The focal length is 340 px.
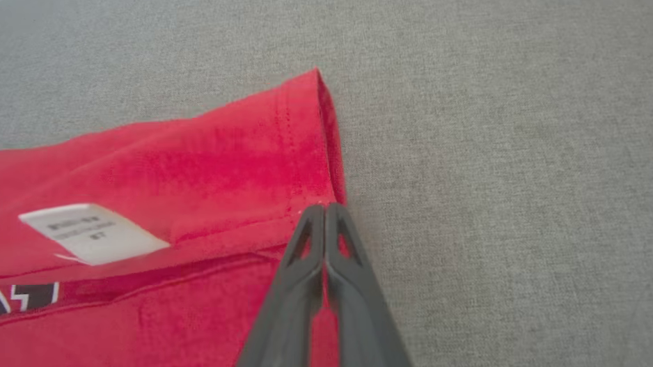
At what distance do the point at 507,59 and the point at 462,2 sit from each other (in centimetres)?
5.0

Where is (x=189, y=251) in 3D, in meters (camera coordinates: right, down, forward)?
(-0.060, 0.030, 0.150)

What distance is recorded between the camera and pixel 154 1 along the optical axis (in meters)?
0.267

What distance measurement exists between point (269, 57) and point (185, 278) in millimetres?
135

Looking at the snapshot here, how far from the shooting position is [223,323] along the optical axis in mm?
140

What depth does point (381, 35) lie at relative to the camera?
20.4 centimetres

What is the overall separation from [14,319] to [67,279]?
34mm

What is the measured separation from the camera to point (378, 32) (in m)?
0.206

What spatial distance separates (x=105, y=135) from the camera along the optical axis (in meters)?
0.196

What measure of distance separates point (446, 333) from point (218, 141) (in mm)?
125

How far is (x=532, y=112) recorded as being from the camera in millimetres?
166

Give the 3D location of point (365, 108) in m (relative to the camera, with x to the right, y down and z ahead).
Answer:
(0.020, -0.039, 0.182)

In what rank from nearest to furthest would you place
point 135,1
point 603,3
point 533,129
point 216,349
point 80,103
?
1. point 216,349
2. point 533,129
3. point 603,3
4. point 80,103
5. point 135,1

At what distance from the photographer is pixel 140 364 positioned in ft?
0.465

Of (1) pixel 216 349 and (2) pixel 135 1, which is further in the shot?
(2) pixel 135 1

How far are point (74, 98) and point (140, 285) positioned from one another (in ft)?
0.486

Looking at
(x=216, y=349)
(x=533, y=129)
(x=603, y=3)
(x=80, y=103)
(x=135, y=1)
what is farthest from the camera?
(x=135, y=1)

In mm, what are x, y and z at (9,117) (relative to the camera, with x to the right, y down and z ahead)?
(-214, -45, 233)

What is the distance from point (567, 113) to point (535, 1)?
0.080m

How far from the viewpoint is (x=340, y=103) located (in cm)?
18.6

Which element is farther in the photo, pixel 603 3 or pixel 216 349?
pixel 603 3

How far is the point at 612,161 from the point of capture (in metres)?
0.149
